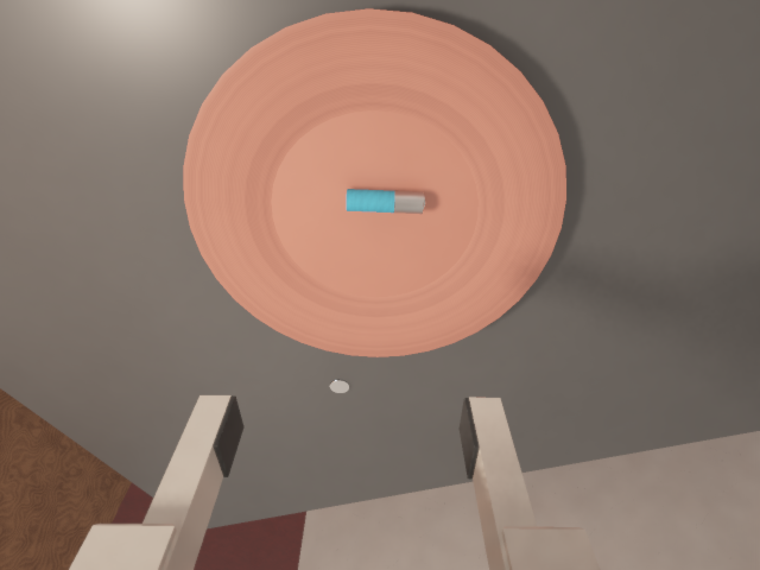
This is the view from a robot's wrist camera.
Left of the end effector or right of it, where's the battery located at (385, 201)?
Right.
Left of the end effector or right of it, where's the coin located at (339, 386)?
Left.
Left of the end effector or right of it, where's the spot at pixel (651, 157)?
Right.
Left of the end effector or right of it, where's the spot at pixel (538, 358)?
Right.
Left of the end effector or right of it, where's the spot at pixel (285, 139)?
Left.
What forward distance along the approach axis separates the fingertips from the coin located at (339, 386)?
Around 185 mm to go.
